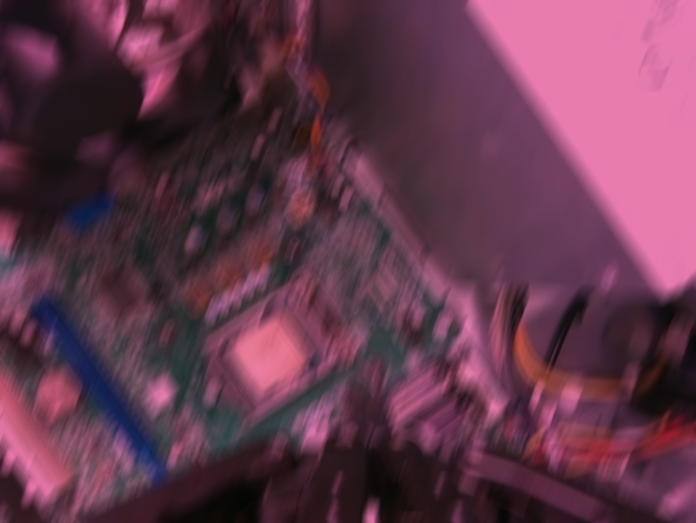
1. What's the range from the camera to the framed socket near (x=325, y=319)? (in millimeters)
around 226 mm
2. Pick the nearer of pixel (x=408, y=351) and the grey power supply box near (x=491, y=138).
the grey power supply box near (x=491, y=138)
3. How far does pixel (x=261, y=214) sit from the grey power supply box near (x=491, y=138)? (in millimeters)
around 140 mm
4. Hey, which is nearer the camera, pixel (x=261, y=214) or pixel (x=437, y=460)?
pixel (x=437, y=460)
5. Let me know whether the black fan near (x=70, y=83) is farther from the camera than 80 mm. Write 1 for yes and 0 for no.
1
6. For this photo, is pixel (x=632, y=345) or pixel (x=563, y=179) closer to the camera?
pixel (x=563, y=179)
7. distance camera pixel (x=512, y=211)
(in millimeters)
around 128 mm
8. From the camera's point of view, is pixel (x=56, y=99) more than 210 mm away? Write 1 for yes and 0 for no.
0
